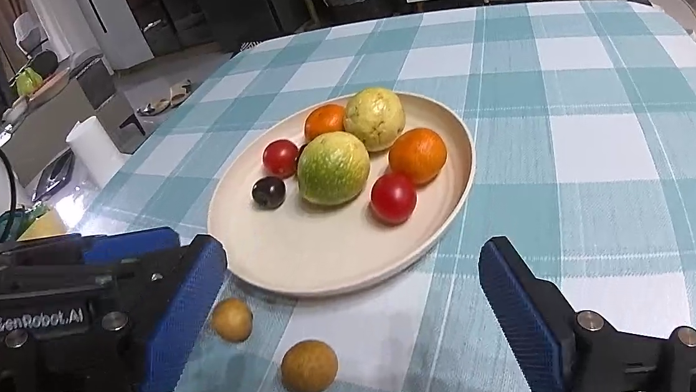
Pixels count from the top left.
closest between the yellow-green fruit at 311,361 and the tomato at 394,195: The yellow-green fruit
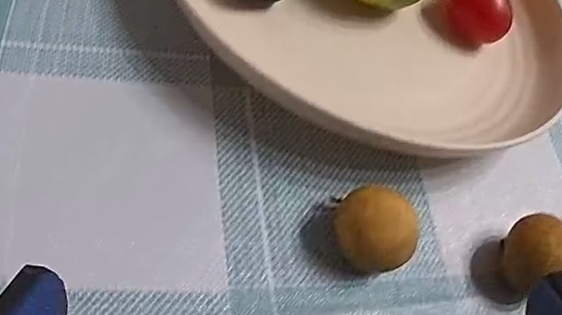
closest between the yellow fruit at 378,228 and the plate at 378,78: The yellow fruit
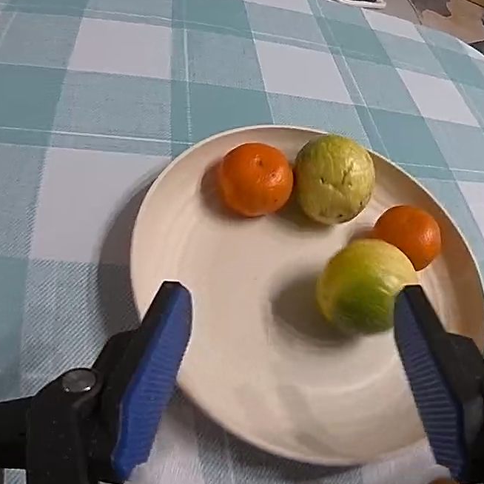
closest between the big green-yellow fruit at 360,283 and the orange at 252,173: The big green-yellow fruit
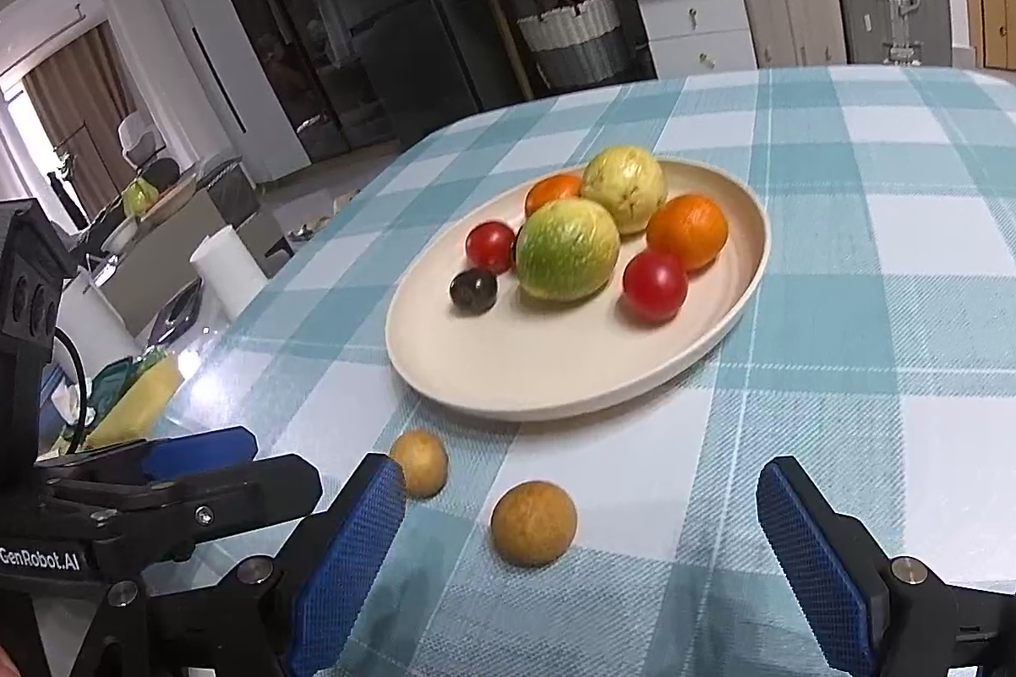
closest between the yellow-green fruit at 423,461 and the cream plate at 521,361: The yellow-green fruit
